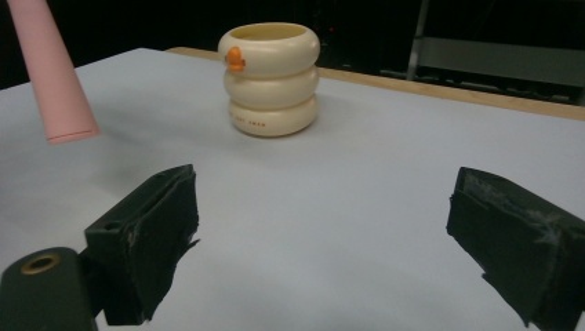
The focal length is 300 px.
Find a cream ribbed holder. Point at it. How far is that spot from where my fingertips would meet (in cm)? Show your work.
Where the fingertips would meet: pixel (315, 182), depth ~ 11.2 cm
Cream ribbed holder: pixel (269, 51), depth ~ 26.7 cm
Ahead = object depth - fingertip depth = 26.7 - 11.2 = 15.5 cm
Right of the fingertips ~ -2.9 cm
Down from the fingertips ~ -10.8 cm
Distance = sqrt(ahead**2 + right**2 + down**2) = sqrt(15.5**2 + (-2.9)**2 + (-10.8)**2) = 19.1 cm
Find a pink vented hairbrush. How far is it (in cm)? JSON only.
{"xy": [61, 99], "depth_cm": 19.7}
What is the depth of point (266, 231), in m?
0.218
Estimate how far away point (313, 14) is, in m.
1.751
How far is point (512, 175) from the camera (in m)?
0.257
